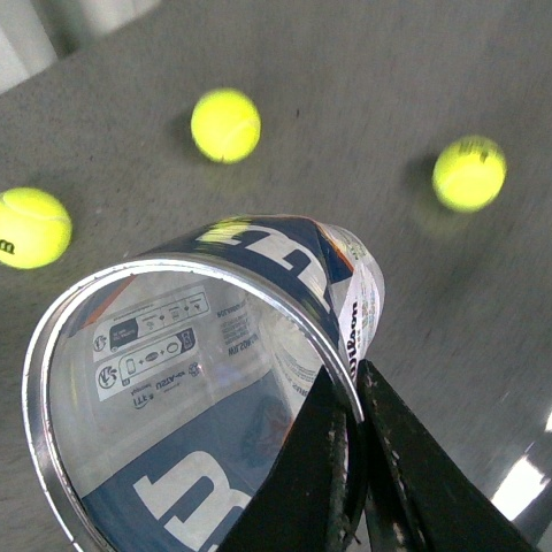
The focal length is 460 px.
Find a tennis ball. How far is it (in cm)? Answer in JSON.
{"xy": [23, 221], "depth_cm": 37.0}
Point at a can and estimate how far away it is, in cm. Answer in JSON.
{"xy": [175, 365], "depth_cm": 13.8}
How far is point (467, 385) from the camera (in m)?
0.42
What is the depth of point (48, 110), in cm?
48.3
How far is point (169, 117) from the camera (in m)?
0.50
